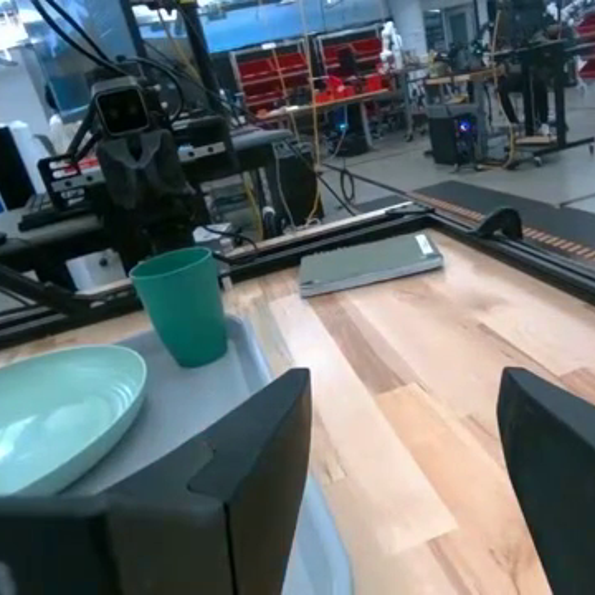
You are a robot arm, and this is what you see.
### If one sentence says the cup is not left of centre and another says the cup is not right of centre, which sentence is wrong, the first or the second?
the first

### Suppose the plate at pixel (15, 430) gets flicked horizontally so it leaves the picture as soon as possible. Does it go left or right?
left

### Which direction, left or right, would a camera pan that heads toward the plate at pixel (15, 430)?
left

